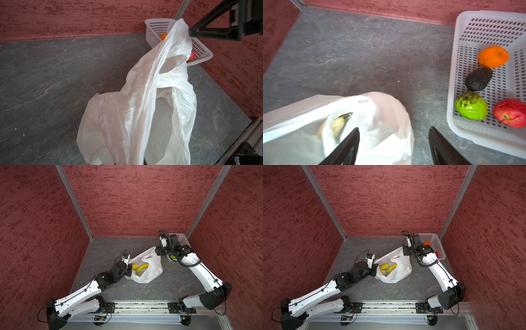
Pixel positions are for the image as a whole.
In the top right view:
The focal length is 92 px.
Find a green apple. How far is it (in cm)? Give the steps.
Pixel: (470, 105)
Edges: (465, 116), (479, 95)
Span in the image = √((479 − 465)² + (116 − 95)²) = 25 px
Physical span ≈ 6.8 cm
Distance from the camera = focal length × physical span / span in the image = 92 × 6.8 / 25 = 25.0 cm
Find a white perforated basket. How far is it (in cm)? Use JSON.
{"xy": [452, 100], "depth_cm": 23.4}
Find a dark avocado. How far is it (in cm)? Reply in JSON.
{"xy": [478, 79], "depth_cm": 28.5}
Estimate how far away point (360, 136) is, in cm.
18.2
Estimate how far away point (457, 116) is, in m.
0.31
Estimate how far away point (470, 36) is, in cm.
34.8
